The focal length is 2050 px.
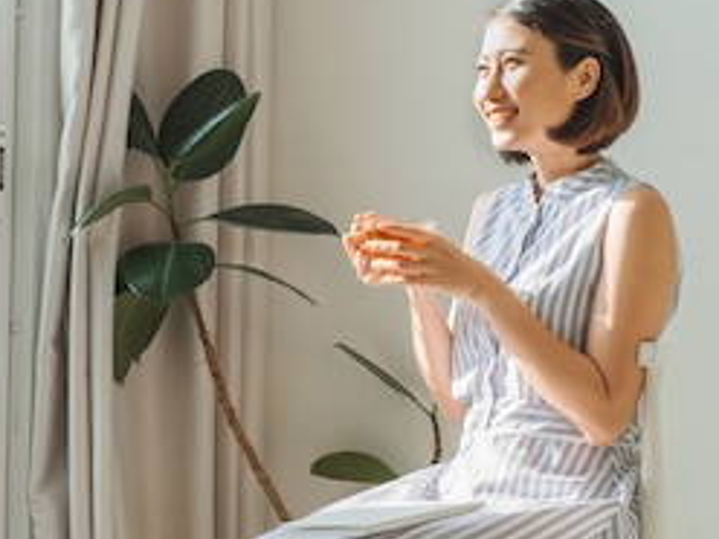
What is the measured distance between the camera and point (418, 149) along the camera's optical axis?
12.4 ft

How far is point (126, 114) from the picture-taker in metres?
3.61

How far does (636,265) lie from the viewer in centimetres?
242

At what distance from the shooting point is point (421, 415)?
3.76m

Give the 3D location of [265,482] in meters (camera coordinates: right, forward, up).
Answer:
(-0.17, 3.65, -0.38)

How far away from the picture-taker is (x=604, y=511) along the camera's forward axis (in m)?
2.42

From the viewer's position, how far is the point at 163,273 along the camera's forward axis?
3.48 metres

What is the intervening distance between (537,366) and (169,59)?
64.1 inches

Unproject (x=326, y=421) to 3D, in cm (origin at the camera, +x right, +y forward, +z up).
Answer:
(-6, 387, -28)

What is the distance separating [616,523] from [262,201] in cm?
165

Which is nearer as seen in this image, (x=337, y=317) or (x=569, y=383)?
(x=569, y=383)

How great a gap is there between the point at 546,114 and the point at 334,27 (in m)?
1.42

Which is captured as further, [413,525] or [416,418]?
[416,418]

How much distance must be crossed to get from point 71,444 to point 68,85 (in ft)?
2.06

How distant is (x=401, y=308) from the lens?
3803mm

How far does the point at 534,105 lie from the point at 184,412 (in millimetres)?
1474

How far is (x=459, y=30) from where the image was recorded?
3.75 m

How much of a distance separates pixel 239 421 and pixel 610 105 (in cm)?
142

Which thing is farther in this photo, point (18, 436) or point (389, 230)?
point (18, 436)

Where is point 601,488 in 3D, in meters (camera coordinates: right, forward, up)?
(0.28, 2.47, -0.26)

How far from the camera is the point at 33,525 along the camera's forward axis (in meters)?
3.56
